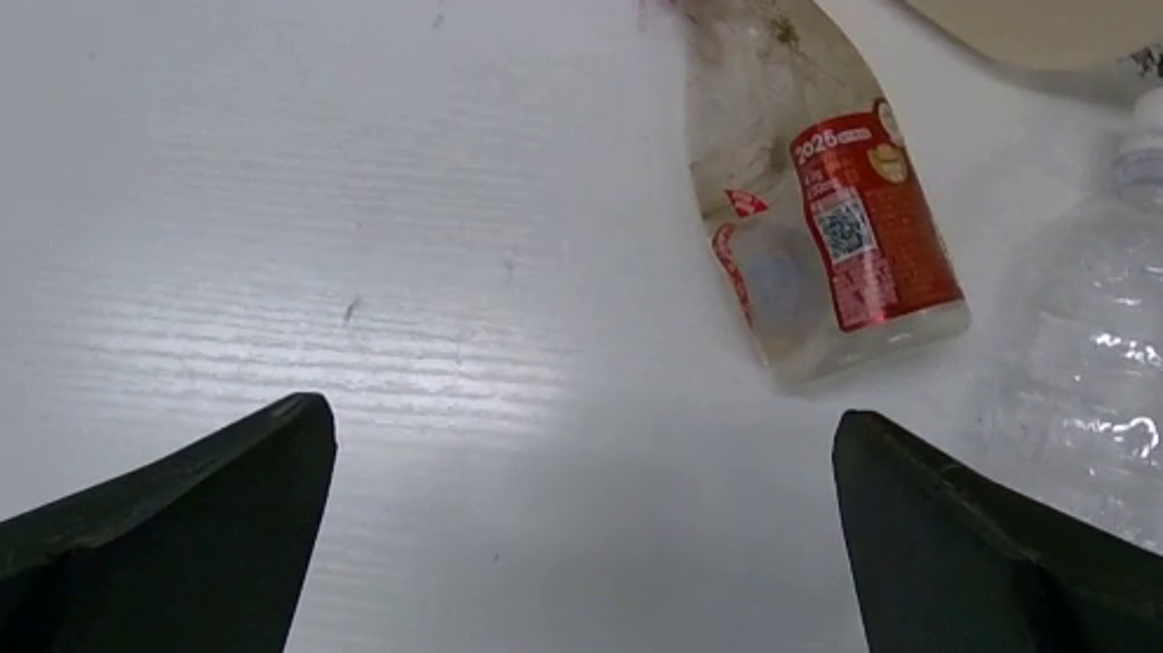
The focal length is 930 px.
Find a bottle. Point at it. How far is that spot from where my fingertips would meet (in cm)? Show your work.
Where the fingertips would meet: at (577, 426), depth: about 14.9 cm
Bottle: at (828, 245), depth: about 24.2 cm
Ahead = object depth - fingertip depth = 24.2 - 14.9 = 9.3 cm
Right of the fingertips: about 6.2 cm
Down from the fingertips: about -3.7 cm
Total distance = sqrt(ahead^2 + right^2 + down^2) = sqrt(9.3^2 + 6.2^2 + (-3.7)^2) = 11.8 cm
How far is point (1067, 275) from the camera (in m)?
0.297
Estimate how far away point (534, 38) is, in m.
0.297
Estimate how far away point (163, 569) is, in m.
0.095
